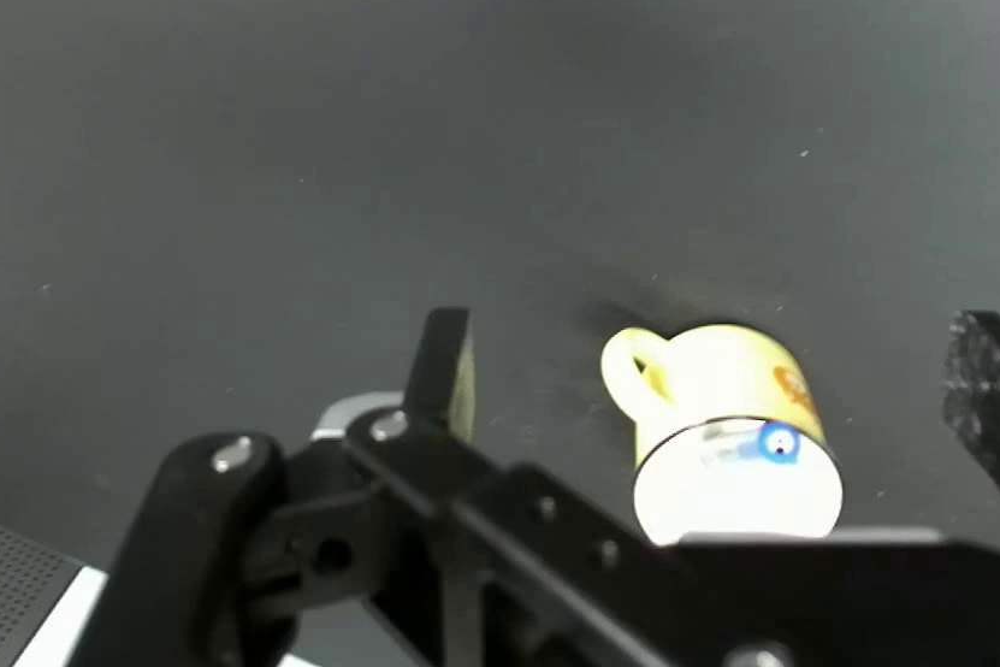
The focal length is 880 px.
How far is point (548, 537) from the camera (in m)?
0.087
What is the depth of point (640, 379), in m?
0.450
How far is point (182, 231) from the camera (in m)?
0.465
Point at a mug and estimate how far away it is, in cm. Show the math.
Location: (720, 371)
Opposite edges: (634, 437), (822, 426)
Apparent size = sqrt((822 - 634)^2 + (437 - 426)^2) = 188 px
Physical size ≈ 9.0 cm
Depth = focal length * physical size / apparent size = 880 * 9.0 / 188 = 42.1 cm
